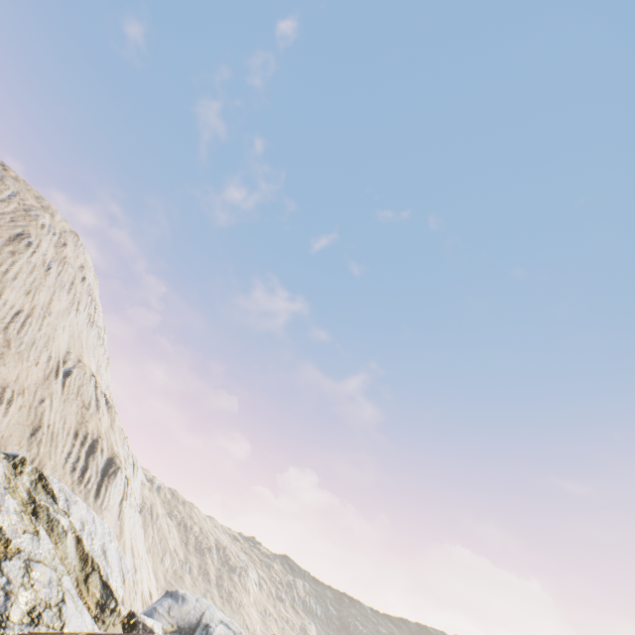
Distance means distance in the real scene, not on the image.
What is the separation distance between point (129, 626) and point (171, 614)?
5.75 meters

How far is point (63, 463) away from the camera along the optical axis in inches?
1375

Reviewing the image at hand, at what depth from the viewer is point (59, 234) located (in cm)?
6212

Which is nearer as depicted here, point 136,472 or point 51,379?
point 51,379

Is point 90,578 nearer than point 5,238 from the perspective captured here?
Yes

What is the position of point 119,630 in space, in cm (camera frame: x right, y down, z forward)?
(-968, 1531, 1553)

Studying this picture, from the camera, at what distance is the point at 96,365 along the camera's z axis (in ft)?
203

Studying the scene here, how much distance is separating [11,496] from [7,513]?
88cm

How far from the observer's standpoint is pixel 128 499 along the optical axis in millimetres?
41875

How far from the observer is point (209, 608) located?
2297 centimetres

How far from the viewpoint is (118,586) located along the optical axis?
53.3 feet

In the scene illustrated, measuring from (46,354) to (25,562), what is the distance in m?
40.1

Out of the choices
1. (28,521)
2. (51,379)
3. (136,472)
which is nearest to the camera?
(28,521)

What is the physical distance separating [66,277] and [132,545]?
45955mm

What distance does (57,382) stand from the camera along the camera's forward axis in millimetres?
42031

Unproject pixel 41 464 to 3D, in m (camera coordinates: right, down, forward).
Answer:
(-27.75, 14.80, 31.89)

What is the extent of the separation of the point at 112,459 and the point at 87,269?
4675cm

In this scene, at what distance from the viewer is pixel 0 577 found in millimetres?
10914

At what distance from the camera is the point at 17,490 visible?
1438 centimetres

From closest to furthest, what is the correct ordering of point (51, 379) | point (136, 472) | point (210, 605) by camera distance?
point (210, 605) < point (51, 379) < point (136, 472)

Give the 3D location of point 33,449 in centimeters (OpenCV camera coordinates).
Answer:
(-2865, 1335, 3200)

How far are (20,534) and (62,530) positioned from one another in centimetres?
263
